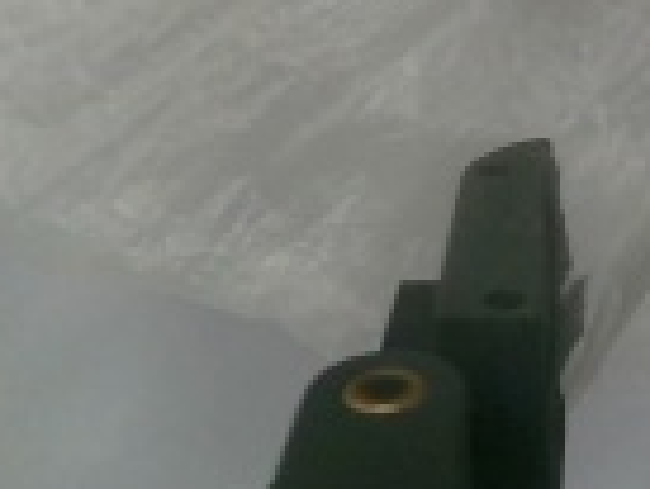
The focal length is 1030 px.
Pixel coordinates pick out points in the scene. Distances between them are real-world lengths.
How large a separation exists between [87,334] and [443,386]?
119 mm

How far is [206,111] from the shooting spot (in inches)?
4.96

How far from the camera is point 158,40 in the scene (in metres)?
0.12

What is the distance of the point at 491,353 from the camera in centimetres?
7.5

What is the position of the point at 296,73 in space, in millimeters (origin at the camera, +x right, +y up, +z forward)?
(-3, 20, 122)

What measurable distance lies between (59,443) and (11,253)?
0.126ft

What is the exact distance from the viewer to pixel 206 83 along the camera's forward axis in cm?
12.5

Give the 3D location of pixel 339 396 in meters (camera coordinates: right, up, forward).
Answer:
(0.001, -0.010, 0.072)

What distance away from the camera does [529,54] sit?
0.11 meters

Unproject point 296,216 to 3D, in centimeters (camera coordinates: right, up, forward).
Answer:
(-0.3, 0.4, 12.9)

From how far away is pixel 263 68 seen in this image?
0.12 metres

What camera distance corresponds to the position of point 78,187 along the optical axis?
134 millimetres

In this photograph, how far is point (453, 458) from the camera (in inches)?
2.55

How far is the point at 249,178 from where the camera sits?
12.8cm
